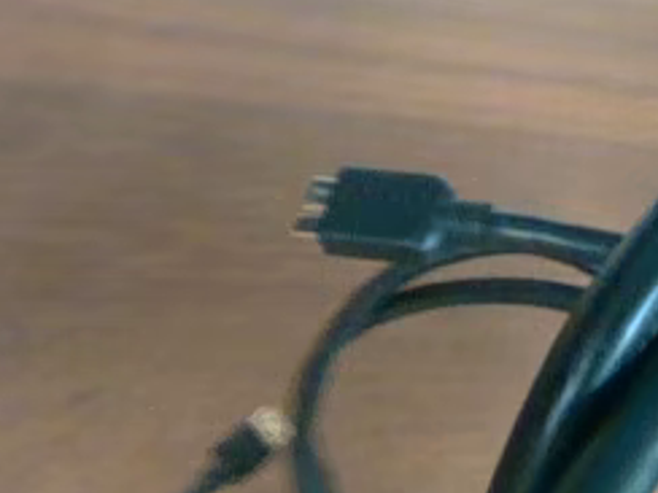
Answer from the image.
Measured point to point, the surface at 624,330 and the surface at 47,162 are 416 millimetres apart.
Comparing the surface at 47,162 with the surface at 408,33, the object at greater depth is the surface at 408,33.
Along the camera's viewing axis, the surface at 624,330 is 79 millimetres out.
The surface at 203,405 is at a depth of 425 millimetres.
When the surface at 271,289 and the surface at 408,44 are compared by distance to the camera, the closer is the surface at 271,289.
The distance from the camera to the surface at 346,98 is 509 millimetres.
